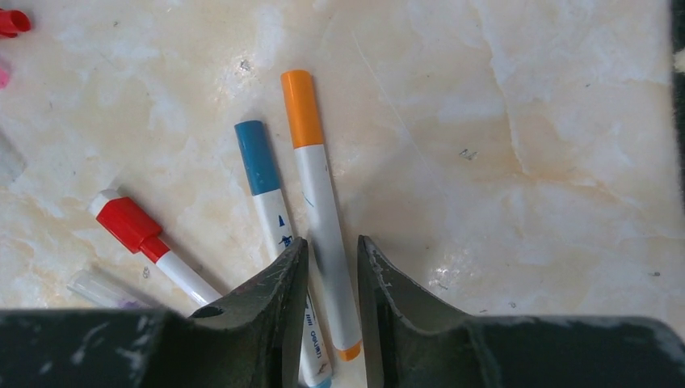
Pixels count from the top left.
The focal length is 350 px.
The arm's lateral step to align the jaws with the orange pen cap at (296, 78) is 0.6 inches left.
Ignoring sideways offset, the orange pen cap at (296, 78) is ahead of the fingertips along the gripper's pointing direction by 1.8 inches.
